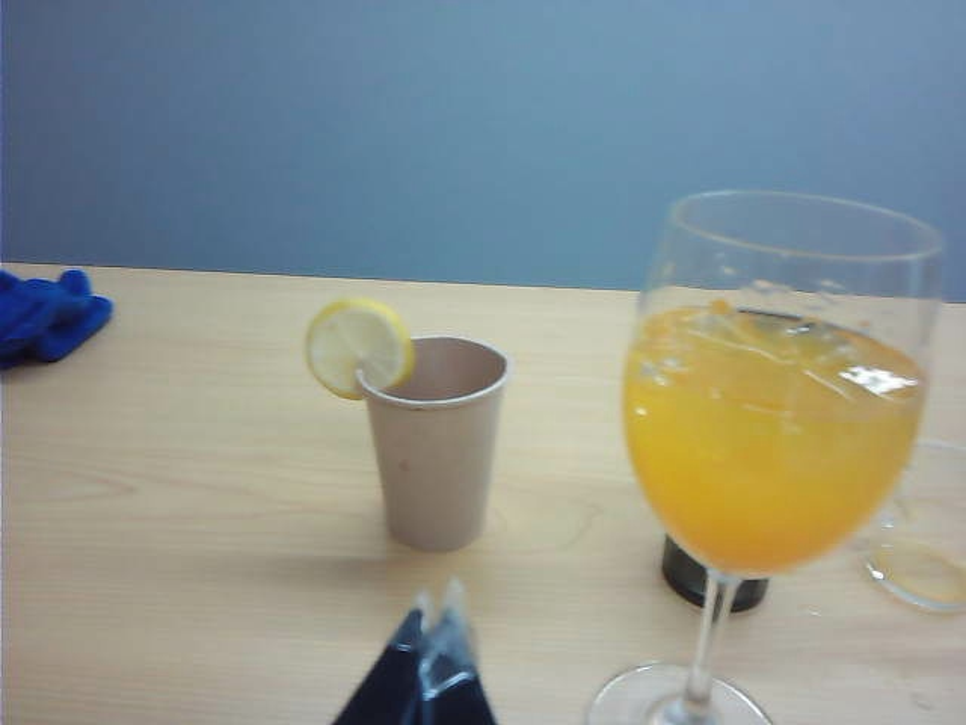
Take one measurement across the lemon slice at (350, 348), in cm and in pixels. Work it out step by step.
Physical size ≈ 5.4 cm
Opposite edges: (306, 365), (407, 328)
Apparent size = √((407 - 306)² + (365 - 328)²) = 108 px
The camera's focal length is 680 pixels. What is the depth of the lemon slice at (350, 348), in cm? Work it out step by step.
Distance = focal length · physical size / apparent size = 680 · 5.4 / 108 = 34.0 cm
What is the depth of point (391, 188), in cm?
69.2
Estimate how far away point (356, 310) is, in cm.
32.8
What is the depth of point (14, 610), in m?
0.307
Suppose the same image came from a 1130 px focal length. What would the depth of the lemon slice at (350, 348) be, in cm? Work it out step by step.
Distance = focal length · physical size / apparent size = 1130 · 5.4 / 108 = 56.5 cm
